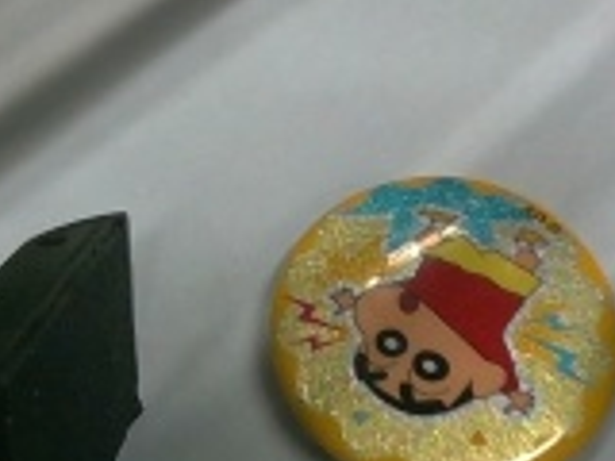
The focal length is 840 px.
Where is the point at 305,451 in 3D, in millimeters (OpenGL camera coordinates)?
(0, -28, -104)

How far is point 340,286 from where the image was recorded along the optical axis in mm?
107

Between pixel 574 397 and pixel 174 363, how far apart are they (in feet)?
0.17

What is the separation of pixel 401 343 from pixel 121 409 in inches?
1.34

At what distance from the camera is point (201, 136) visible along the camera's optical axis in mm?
128

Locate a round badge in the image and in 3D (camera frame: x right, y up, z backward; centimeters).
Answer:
(447,336), at (1.7, -1.3, -10.3)

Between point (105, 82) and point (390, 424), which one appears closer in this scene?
point (390, 424)

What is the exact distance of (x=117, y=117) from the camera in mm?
131

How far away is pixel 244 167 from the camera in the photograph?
0.12 meters

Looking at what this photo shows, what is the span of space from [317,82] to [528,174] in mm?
36

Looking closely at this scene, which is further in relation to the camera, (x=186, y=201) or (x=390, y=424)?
(x=186, y=201)

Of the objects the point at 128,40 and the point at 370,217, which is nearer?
the point at 370,217

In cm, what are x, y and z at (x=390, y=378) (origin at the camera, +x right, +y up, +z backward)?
(1.0, -1.8, -10.1)

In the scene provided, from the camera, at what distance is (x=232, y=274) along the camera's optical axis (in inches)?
4.59

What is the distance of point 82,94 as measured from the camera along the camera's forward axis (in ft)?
0.44

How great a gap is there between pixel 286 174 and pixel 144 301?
0.03 meters

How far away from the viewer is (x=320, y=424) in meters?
0.10

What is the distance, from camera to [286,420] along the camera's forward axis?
106 mm
